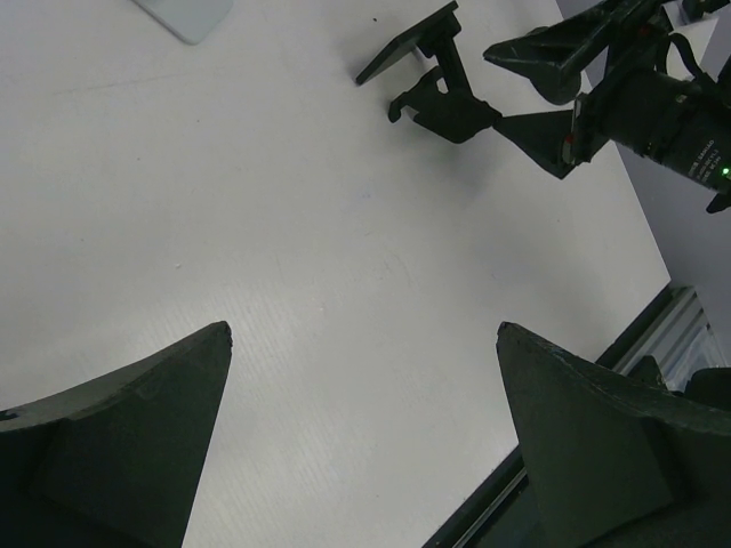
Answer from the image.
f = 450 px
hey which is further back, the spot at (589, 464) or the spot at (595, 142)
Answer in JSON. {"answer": "spot at (595, 142)"}
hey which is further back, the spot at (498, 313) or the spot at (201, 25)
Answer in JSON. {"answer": "spot at (498, 313)"}
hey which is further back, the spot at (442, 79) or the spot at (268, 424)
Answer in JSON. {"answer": "spot at (442, 79)"}
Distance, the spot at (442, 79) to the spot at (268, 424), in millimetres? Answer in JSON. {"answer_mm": 394}
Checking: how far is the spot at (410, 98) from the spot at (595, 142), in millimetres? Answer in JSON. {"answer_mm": 179}
